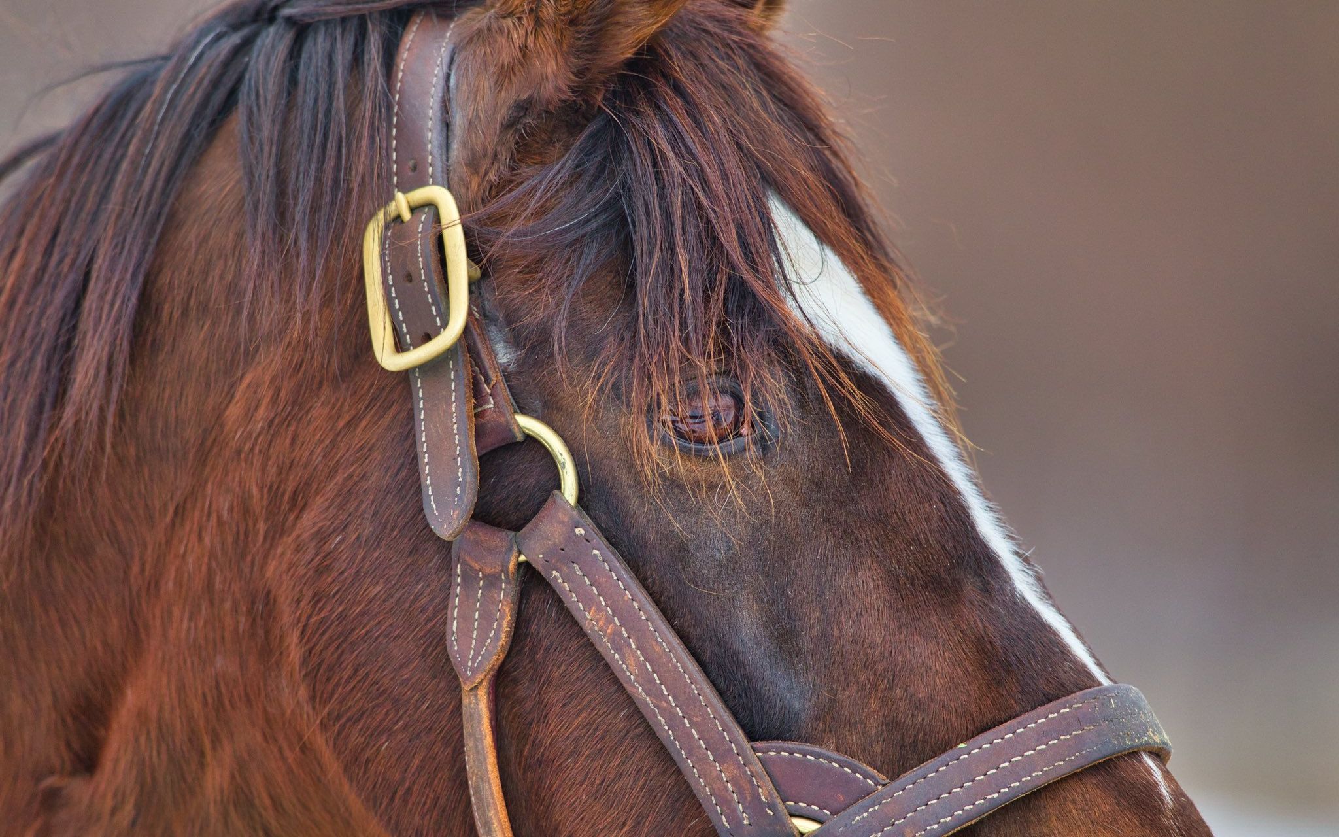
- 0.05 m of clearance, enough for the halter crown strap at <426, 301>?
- Yes
